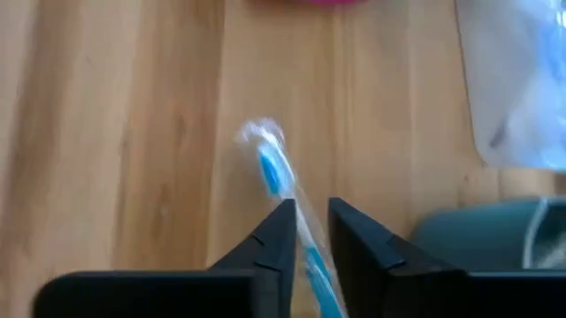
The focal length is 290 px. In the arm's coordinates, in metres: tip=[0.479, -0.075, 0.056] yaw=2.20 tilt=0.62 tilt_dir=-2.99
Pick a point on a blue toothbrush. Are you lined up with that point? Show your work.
Blue toothbrush: at (272, 173)
Spot straight below the gripper: (275, 209)
Offset right in the picture: about -0.004 m
Offset up in the picture: about 0.019 m
Picture right, in the arm's axes = (cos(yaw), sin(yaw)) = (cos(2.20), sin(2.20)) = (-0.589, 0.808)
Picture up, in the arm's axes = (-sin(yaw), cos(yaw)) = (-0.808, -0.589)
Move = offset right * picture right + offset up * picture up = -0.004 * (-0.589, 0.808) + 0.019 * (-0.808, -0.589) = (-0.013, -0.014) m
Target = tip + move = (0.479, -0.075) + (-0.013, -0.014) = (0.466, -0.089) m
Distance to move = sqrt((-0.013)^2 + (-0.014)^2) = 0.019 m
Lined up (within 0.02 m)? 0.019 < 0.02, so yes
